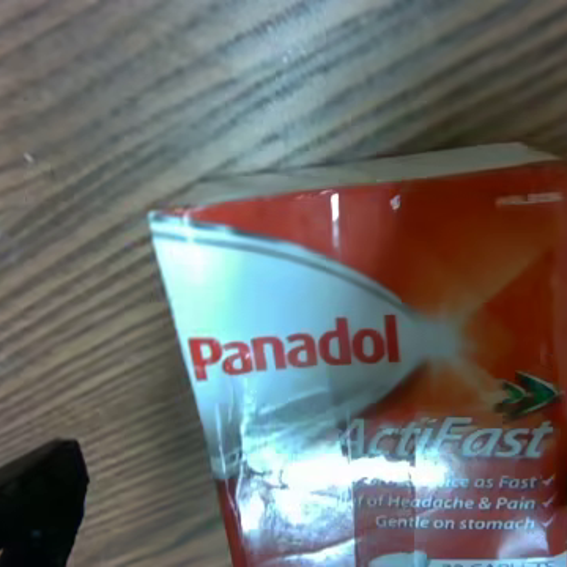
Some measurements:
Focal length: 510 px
remaining end effector advance to the Panadol box located at 374,347 in millimeters? A rough figure will do. Don't use digits.
Five millimetres

Follow the gripper's pointing line: does it get within 47 millimetres of the Panadol box located at 374,347?
Yes

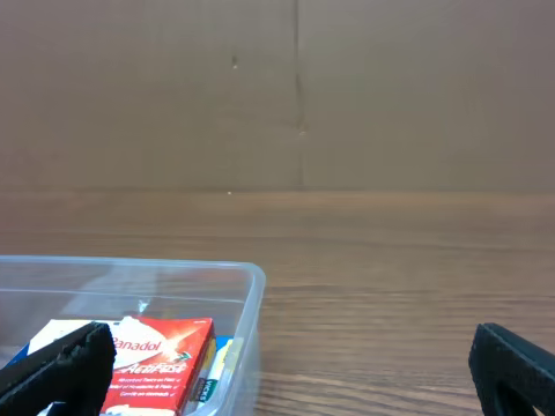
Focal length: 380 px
remaining end effector advance to the red box located at 157,354 in millimeters? A rough figure will do. Don't use digits.
One hundred eleven millimetres

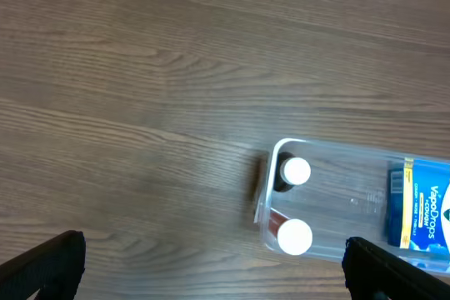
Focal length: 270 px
remaining end effector advance to the blue box located at 427,207 in millimeters? A rough figure will do. Don't use digits.
Two hundred twenty-seven millimetres

